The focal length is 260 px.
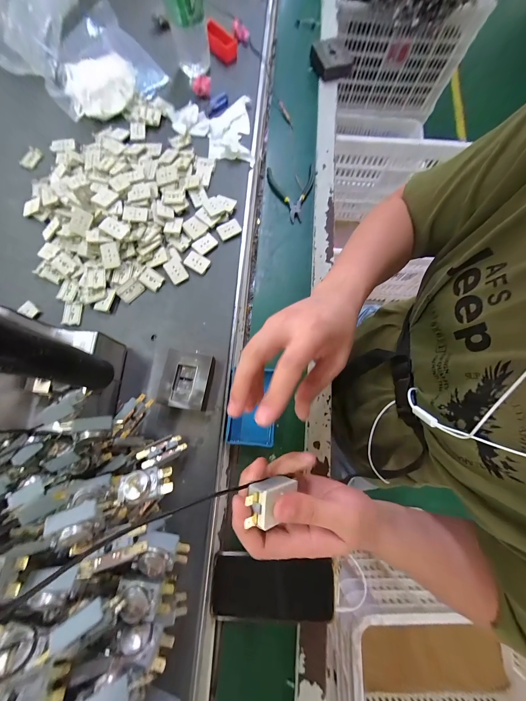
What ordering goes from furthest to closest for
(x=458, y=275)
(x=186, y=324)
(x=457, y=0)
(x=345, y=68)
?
(x=457, y=0), (x=345, y=68), (x=186, y=324), (x=458, y=275)

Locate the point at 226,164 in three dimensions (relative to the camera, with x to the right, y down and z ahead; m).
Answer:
(-0.069, -0.338, 0.481)

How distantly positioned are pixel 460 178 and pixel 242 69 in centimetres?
52.7

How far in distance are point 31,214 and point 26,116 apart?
0.189m

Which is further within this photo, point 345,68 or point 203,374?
point 345,68

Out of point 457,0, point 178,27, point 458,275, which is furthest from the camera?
point 457,0

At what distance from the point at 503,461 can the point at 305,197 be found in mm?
488

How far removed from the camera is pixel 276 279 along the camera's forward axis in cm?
47.3

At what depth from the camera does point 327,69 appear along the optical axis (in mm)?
564

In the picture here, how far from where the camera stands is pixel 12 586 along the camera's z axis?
0.177m

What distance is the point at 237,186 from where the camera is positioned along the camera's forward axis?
479 millimetres

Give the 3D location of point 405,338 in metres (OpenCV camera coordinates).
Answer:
(0.197, -0.015, 0.366)

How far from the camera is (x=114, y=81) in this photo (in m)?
0.447

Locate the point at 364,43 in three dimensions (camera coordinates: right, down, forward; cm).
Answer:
(37.8, -115.0, 102.3)

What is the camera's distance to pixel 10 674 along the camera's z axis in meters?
0.178

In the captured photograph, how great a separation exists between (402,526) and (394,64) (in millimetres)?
1617

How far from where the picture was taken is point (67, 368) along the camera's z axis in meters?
0.211

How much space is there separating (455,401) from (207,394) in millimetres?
291

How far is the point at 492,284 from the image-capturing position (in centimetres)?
23.6

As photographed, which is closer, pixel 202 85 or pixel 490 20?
pixel 202 85

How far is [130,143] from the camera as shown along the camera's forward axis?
45.7cm

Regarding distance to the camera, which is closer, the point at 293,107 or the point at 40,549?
the point at 40,549

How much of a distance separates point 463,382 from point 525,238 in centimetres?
12.9
